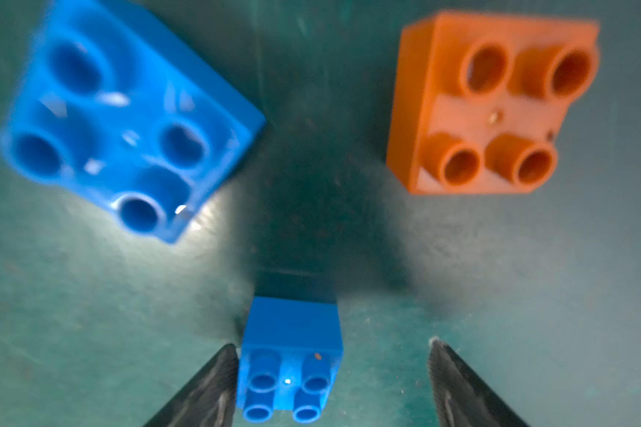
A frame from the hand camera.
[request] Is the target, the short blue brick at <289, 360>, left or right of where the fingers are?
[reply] left
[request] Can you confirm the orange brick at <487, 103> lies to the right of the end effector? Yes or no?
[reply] yes
